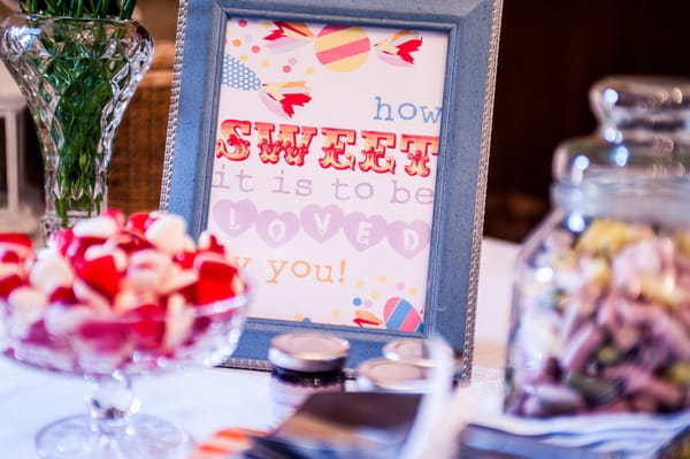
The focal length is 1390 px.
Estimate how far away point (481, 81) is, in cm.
83.3
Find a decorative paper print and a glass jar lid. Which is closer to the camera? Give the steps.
Decorative paper print: at (330, 168), depth ≈ 85.1 cm
Glass jar lid: at (308, 351), depth ≈ 73.6 cm
Depths: 73.6 < 85.1
Answer: glass jar lid
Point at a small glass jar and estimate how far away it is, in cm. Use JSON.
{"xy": [305, 368], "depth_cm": 73.0}
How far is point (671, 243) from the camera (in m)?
0.67
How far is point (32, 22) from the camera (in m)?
0.87
